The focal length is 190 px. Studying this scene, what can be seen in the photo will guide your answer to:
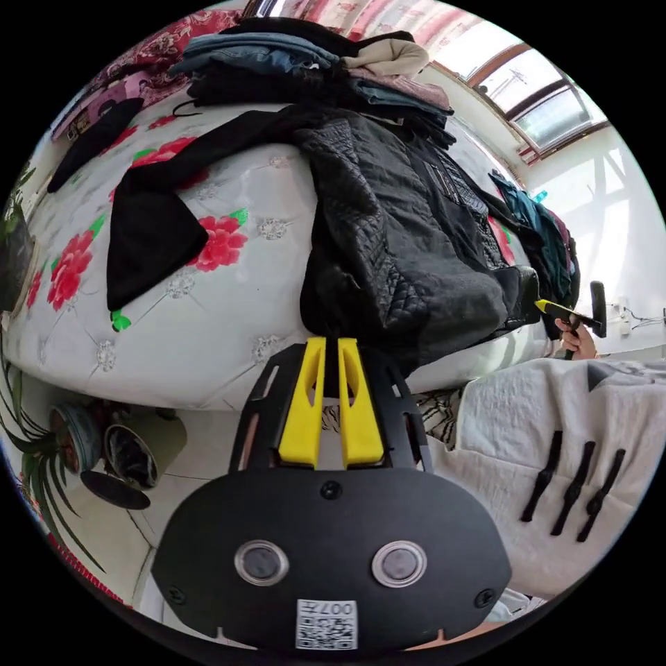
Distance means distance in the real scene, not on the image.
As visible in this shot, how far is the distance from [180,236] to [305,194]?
15.5cm

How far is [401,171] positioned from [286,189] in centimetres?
21.0

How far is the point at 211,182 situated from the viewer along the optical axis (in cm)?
16.6

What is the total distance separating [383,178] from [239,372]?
33.0 cm

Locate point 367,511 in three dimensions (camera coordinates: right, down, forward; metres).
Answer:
(0.009, 0.047, 0.040)

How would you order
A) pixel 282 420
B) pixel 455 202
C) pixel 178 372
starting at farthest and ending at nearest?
1. pixel 455 202
2. pixel 178 372
3. pixel 282 420

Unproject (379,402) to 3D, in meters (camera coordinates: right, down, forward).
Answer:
(0.019, 0.027, 0.079)

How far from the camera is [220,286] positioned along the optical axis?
159 millimetres

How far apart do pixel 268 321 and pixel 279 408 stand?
0.110m

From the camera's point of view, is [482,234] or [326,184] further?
[482,234]

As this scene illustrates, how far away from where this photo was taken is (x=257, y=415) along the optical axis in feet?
0.236

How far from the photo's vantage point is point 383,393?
0.083m

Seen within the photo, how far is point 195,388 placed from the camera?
0.146 meters

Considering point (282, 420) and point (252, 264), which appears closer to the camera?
point (282, 420)

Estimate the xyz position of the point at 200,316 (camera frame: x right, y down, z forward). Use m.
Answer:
(-0.119, -0.020, 0.149)

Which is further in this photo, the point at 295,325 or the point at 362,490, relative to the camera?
the point at 295,325

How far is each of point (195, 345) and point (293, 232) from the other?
0.152 metres

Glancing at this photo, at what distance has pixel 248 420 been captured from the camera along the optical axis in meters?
0.070

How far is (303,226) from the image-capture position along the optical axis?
0.198 metres

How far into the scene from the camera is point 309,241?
0.196m

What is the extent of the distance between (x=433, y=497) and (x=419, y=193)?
385mm

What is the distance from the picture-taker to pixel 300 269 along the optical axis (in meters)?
0.187

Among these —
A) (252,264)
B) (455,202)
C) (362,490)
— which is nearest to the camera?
(362,490)
